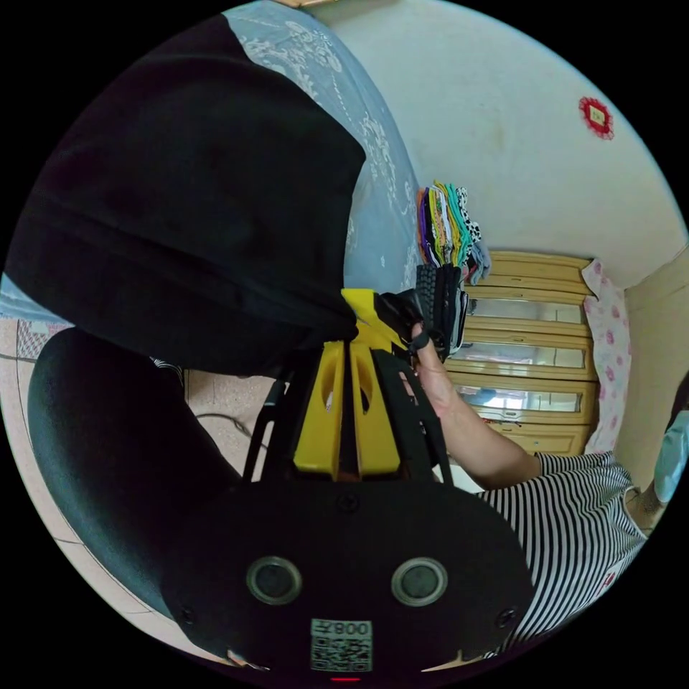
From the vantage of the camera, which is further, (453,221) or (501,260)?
(501,260)

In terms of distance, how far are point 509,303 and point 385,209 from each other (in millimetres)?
1998

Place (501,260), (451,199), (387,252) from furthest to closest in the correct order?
(501,260) > (451,199) > (387,252)

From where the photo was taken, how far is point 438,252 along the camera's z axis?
1.126 meters

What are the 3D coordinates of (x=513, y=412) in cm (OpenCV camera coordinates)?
(179.1, 64.8, 169.3)

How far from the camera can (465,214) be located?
945 mm

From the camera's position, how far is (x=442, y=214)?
101.3 centimetres

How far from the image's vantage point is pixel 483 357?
74.18 inches

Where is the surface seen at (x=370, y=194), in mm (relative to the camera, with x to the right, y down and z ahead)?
(67, -451, 478)

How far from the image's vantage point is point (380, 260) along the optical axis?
54.7 cm

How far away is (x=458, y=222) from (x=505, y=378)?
1.677 metres

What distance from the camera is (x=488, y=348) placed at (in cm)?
186.1

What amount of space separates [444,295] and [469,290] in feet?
4.336

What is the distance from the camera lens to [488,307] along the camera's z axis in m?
1.851

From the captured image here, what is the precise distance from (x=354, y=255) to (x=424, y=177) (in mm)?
1444

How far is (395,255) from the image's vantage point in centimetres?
68.1

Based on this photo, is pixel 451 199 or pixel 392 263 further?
pixel 451 199

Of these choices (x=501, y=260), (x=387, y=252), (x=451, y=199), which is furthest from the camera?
(x=501, y=260)

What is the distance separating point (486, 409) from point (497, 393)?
0.207 m

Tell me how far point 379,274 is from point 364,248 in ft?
0.346

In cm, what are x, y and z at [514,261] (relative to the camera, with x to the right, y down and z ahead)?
(188.7, -102.3, 168.9)

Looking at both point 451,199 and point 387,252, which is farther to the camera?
point 451,199

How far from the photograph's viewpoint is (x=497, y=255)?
1802 mm
